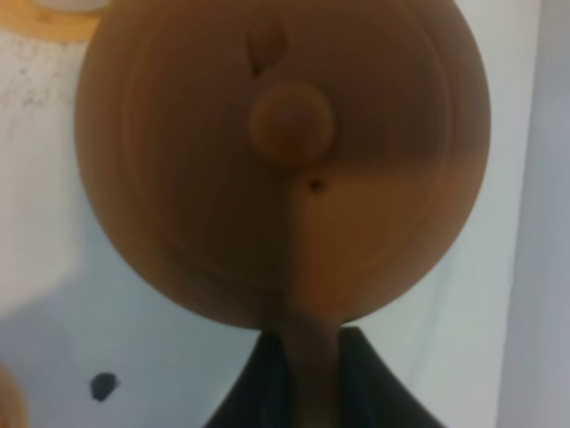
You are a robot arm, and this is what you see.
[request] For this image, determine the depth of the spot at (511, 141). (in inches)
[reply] That's 13.4 in.
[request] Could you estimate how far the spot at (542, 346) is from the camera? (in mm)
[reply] That's 383 mm.
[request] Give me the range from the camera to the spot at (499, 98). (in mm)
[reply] Roughly 325 mm from the viewpoint.
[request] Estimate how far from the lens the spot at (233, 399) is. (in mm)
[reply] About 89 mm.
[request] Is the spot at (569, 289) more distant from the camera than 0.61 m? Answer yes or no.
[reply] no
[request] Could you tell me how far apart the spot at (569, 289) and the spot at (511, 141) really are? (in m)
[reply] Straight line: 0.130 m.
